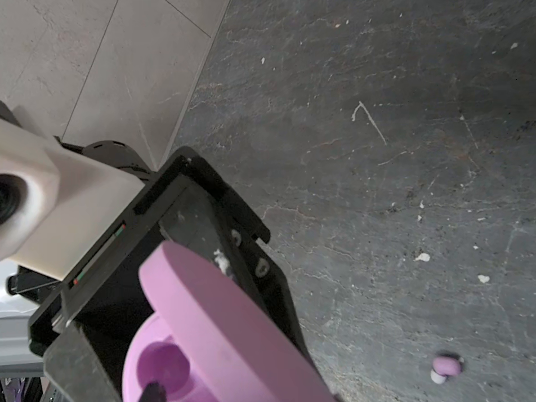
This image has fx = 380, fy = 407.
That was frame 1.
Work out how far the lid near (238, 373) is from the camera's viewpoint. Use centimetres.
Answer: 7.1 centimetres
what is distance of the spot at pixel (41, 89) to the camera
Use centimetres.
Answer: 59.2 centimetres
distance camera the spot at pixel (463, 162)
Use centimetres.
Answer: 42.5 centimetres
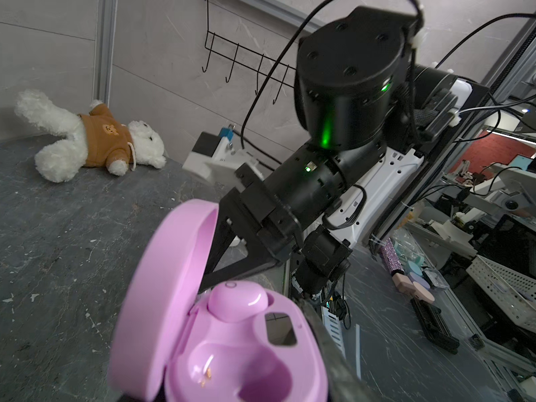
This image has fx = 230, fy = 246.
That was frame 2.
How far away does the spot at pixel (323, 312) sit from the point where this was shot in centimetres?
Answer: 49.2 centimetres
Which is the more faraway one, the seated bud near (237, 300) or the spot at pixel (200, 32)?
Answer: the spot at pixel (200, 32)
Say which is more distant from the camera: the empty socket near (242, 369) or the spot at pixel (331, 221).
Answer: the spot at pixel (331, 221)
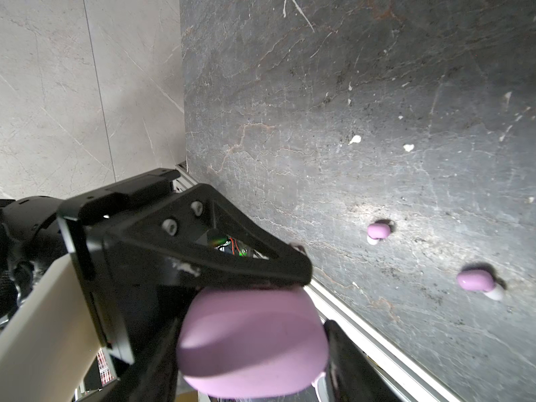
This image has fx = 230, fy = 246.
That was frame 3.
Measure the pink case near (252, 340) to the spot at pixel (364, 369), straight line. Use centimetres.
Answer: 3.6 centimetres
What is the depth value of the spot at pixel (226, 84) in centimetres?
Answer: 41.7 centimetres
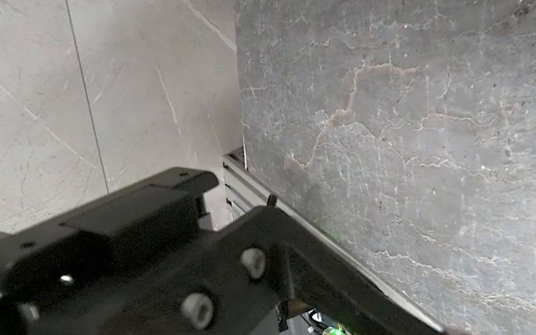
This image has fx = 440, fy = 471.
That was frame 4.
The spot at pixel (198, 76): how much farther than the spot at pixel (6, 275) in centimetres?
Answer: 63.1 centimetres
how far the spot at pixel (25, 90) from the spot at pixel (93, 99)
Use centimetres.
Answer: 7.1 centimetres
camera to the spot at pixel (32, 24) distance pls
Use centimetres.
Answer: 63.1 centimetres
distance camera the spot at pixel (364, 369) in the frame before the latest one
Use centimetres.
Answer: 6.8 centimetres
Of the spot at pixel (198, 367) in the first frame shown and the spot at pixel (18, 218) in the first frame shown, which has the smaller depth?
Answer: the spot at pixel (198, 367) in the first frame shown
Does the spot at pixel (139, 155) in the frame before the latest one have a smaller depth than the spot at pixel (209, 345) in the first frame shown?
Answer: no
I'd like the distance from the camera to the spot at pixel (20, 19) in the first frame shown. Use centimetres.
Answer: 54.0 centimetres
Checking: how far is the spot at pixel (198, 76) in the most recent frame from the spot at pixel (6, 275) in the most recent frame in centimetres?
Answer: 64.7 centimetres
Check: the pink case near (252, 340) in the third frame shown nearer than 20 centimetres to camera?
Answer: yes
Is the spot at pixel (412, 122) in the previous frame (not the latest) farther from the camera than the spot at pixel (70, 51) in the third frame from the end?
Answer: no
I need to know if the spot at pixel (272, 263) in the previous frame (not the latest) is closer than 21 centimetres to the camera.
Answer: yes
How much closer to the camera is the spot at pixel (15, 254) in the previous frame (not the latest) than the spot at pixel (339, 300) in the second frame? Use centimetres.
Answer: 41.6 centimetres
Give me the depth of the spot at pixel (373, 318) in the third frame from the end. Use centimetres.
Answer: 54.6 centimetres
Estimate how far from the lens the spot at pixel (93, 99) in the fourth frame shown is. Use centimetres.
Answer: 67.6 centimetres
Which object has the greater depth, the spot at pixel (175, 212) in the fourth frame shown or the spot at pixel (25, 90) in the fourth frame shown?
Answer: the spot at pixel (25, 90) in the fourth frame shown
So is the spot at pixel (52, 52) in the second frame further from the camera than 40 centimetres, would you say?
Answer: yes
